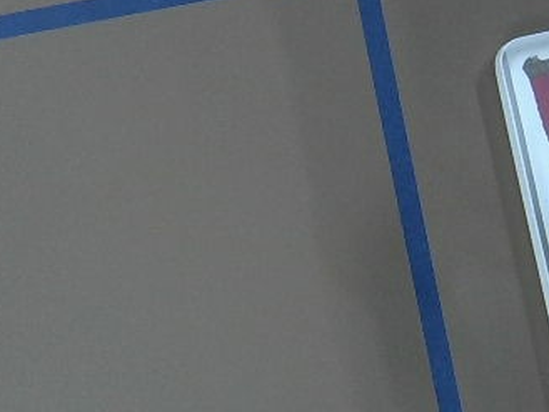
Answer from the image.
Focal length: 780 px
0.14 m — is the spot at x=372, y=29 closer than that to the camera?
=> no
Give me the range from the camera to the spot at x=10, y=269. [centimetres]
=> 33.1 cm
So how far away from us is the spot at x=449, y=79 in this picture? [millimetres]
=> 336 mm
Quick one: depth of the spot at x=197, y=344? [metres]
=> 0.335 m
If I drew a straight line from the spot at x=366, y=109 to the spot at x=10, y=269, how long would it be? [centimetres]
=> 16.6 cm
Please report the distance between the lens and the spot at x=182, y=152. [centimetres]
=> 33.2 cm
